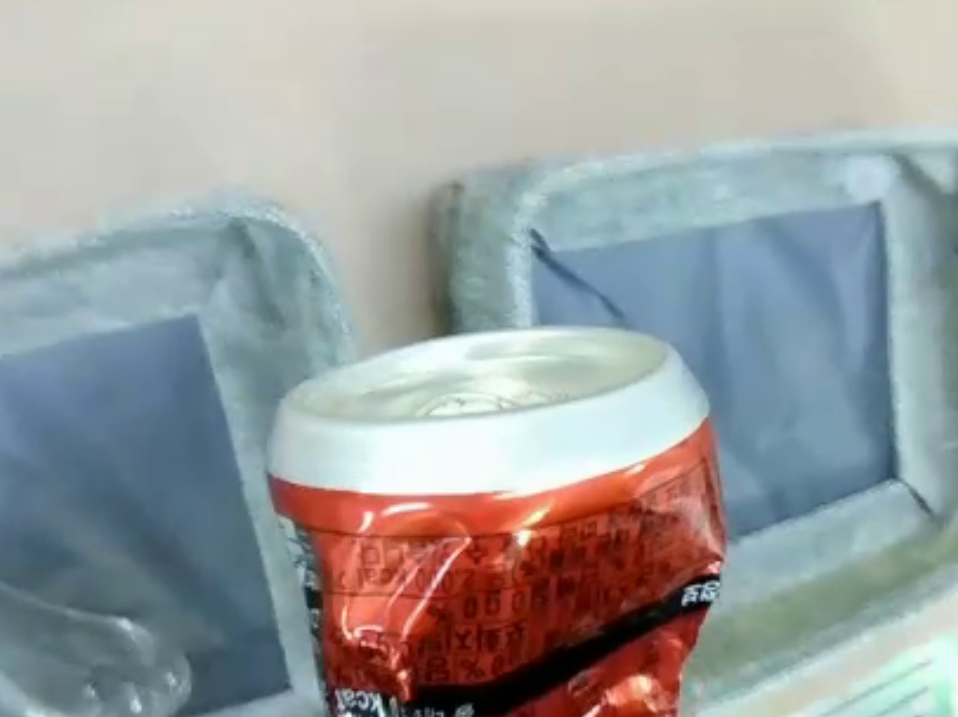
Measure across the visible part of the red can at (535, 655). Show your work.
True size ≈ 4.9 cm
Edges: (324, 690), (698, 628)
Size in the image = √((698 − 324)² + (690 − 628)²) = 379 px
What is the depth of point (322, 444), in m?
0.100
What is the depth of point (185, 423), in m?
0.313
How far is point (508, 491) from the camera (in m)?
0.093
